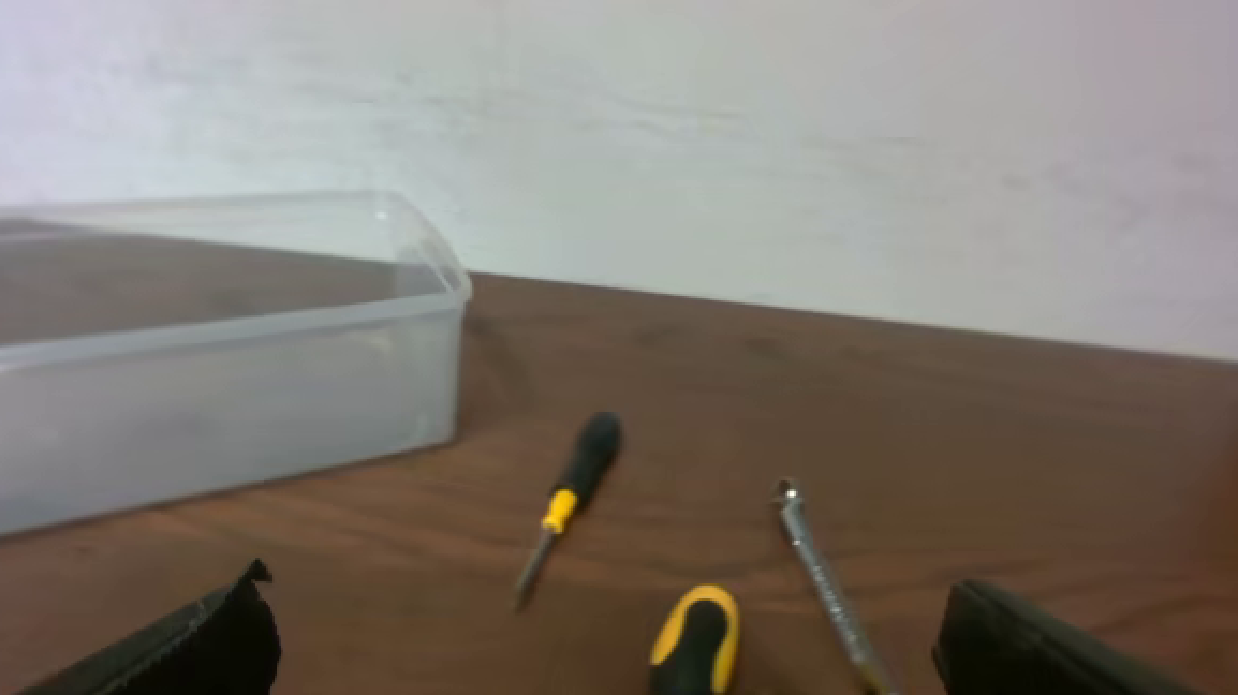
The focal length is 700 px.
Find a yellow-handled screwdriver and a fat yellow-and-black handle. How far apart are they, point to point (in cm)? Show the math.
Yellow-handled screwdriver: pixel (599, 438), depth ≈ 39.5 cm
Fat yellow-and-black handle: pixel (700, 633), depth ≈ 27.0 cm
Difference in the image plane ≈ 7.7 cm
Depth difference = 39.5 − 27.0 = 12.5 cm
Straight-line distance = √(difference in the image plane² + depth difference²) = √(7.7² + 12.5²) = 14.7 cm
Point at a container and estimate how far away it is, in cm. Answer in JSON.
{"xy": [185, 346], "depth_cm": 29.3}
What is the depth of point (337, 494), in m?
0.360
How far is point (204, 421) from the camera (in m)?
0.322
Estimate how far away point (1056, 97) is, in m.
0.494
